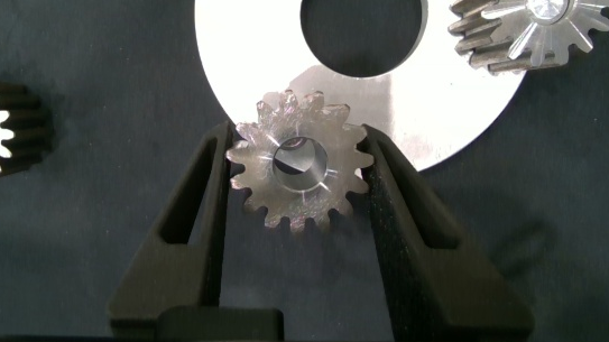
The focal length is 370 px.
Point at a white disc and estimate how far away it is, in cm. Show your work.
Location: (434, 102)
Endpoints: (201, 57), (467, 57)
Size in pixels = 467 - 201 = 266 px
True size: about 10.7 cm
Distance = focal length * true size / size in pixels = 370 * 10.7 / 266 = 14.9 cm
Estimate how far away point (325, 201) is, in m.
0.11
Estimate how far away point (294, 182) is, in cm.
11.0
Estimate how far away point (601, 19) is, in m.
0.11
